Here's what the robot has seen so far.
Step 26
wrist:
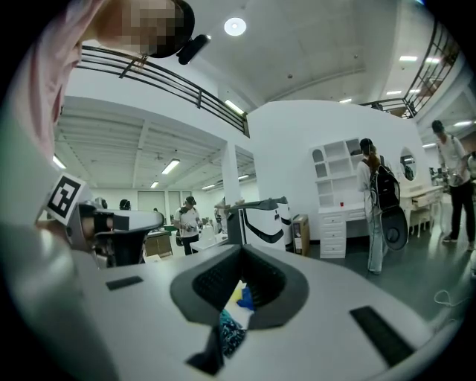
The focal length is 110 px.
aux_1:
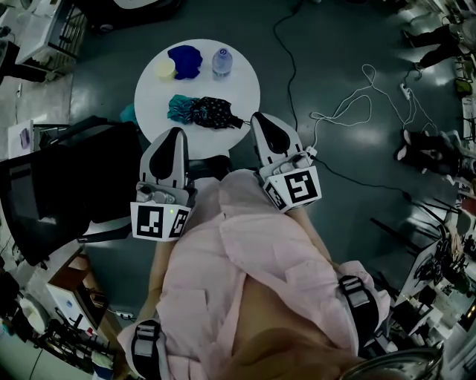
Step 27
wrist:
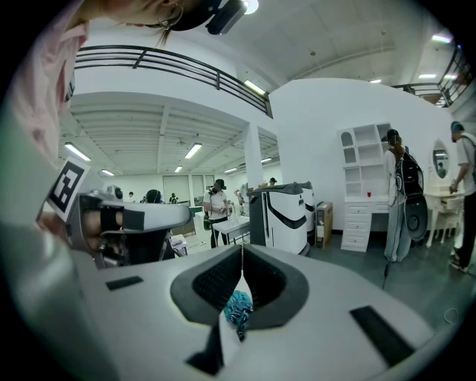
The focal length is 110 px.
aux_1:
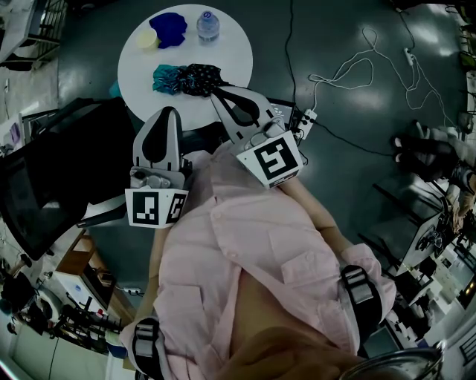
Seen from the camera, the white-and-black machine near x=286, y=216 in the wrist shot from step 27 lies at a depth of 1.13 m.
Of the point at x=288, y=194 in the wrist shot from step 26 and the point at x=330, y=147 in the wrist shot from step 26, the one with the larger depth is the point at x=288, y=194 in the wrist shot from step 26.
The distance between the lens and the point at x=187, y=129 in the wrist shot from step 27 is 2.28 m.
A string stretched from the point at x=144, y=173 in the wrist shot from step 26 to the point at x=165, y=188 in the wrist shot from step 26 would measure 2.00 m.
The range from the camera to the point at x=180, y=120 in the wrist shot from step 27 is 1.89 m.
